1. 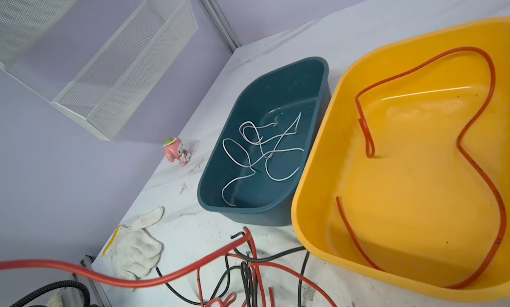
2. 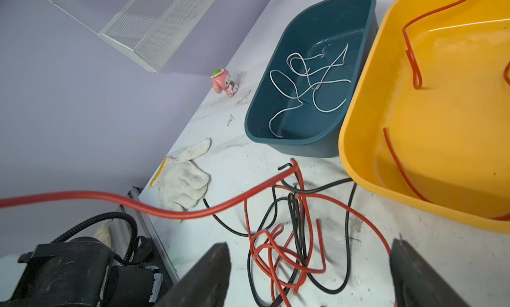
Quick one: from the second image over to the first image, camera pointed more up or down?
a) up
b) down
a
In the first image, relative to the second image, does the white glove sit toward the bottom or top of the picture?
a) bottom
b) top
a
